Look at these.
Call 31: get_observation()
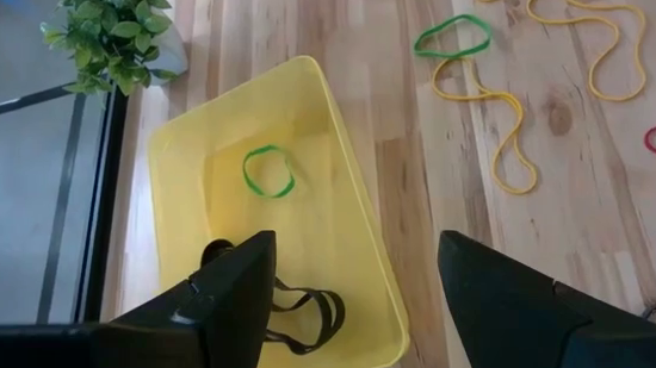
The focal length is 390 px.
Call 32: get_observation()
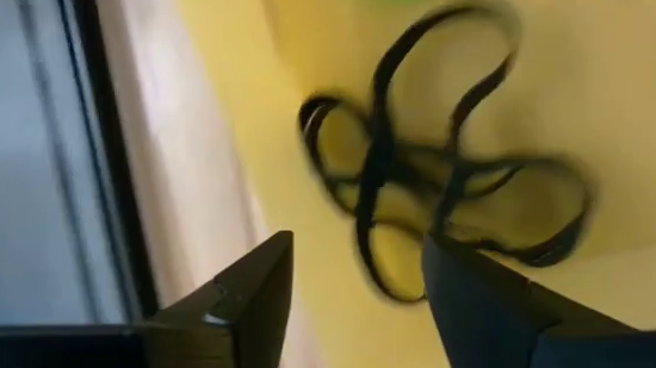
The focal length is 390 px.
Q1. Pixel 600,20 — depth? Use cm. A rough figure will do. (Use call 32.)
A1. Close to 17 centimeters.

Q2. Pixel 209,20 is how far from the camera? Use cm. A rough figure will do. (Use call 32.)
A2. About 25 centimeters.

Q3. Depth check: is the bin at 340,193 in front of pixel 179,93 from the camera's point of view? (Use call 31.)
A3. yes

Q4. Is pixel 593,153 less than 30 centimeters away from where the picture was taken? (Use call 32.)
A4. yes

